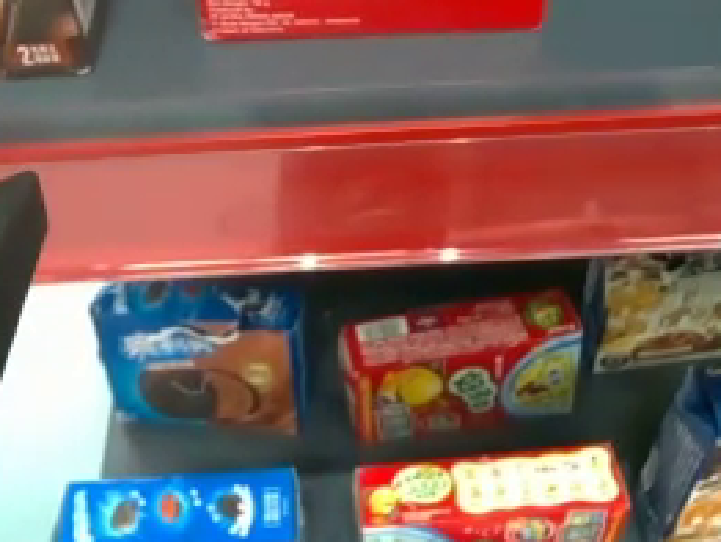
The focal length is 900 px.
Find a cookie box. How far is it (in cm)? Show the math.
Location: (515, 513)
Edges: (362, 529), (628, 505)
Size in pixels = √((628 − 362)² + (529 − 505)²) = 267 px
Actual size ≈ 12.8 cm
Distance from the camera = focal length × actual size / size in pixels = 900 × 12.8 / 267 = 43.1 cm
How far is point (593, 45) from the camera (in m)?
0.22
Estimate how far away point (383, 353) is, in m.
0.48
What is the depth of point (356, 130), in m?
0.21
